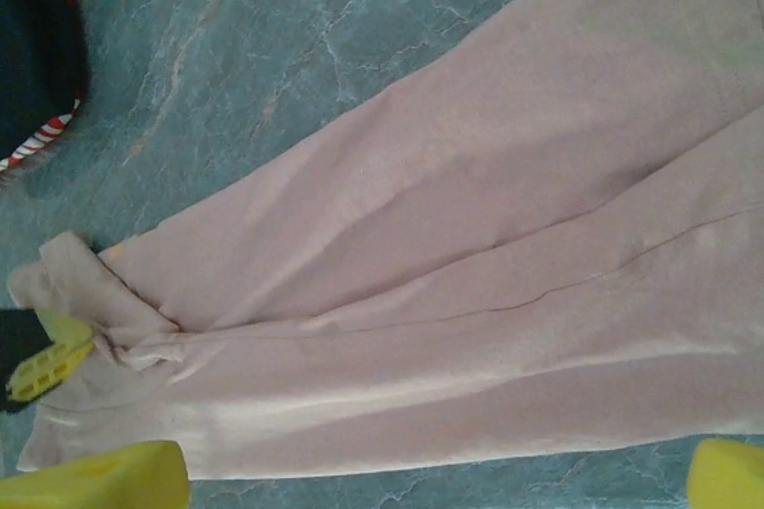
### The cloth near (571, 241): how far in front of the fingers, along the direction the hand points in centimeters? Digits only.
15.0

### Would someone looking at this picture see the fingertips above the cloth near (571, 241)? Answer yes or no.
No.

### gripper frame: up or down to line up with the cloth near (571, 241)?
down

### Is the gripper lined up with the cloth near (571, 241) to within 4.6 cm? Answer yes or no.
No.

